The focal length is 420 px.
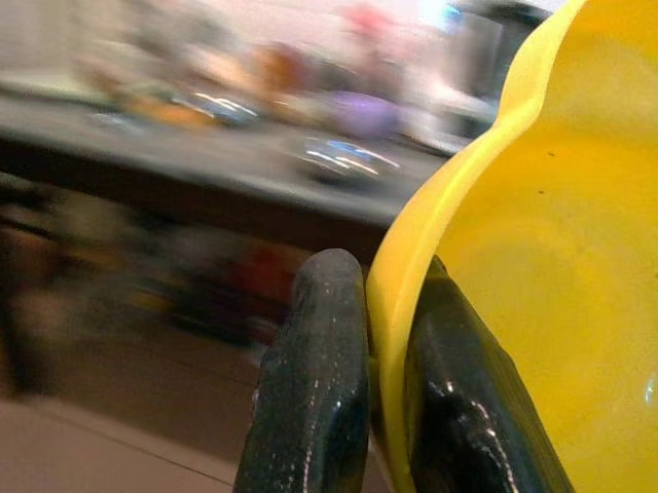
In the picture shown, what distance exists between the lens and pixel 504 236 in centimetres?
12.6

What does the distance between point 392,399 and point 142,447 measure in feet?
3.606

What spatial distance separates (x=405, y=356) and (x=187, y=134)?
0.784 meters

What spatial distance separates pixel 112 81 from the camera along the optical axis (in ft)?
2.836

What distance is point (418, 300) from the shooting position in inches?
2.67

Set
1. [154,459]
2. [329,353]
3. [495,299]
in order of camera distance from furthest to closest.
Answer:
[154,459]
[495,299]
[329,353]

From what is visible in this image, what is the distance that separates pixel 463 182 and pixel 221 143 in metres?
0.735

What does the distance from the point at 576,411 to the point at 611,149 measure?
84 millimetres

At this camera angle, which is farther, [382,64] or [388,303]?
[382,64]

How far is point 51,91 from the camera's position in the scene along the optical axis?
33.32 inches

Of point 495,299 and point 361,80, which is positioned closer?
point 495,299

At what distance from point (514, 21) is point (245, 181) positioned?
0.655 meters

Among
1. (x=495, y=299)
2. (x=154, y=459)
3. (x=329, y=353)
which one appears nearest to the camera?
(x=329, y=353)

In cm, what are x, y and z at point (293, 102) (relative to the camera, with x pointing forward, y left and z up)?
(90.2, 7.6, 29.8)

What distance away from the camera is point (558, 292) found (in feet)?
0.437

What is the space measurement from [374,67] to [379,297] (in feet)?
3.498

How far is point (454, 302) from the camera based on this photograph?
6.7 cm

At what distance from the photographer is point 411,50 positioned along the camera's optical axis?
1.011 m

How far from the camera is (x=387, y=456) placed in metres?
0.066

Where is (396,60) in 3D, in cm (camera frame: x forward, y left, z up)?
(102.4, -16.6, 44.2)

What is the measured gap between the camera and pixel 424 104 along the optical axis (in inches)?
34.37

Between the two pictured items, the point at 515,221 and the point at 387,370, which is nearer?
the point at 387,370

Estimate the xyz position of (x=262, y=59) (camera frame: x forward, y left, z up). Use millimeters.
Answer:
(896, 142, 389)
